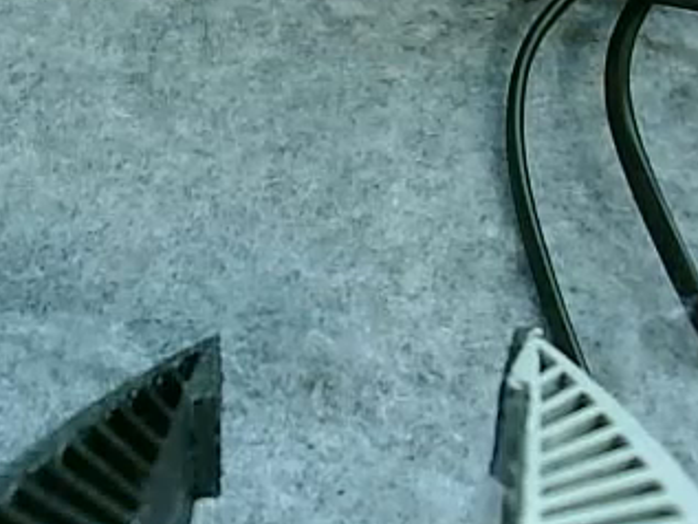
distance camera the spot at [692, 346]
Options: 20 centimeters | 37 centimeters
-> 20 centimeters
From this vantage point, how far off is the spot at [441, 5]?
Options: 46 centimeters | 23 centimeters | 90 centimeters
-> 23 centimeters
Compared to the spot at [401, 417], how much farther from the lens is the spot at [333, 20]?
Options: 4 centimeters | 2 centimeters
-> 4 centimeters
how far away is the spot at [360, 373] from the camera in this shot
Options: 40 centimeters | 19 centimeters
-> 19 centimeters
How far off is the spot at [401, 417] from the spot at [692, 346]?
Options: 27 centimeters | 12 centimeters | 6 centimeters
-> 6 centimeters
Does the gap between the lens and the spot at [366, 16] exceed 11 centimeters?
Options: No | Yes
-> Yes
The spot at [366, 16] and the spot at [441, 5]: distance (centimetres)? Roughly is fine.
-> 2 centimeters
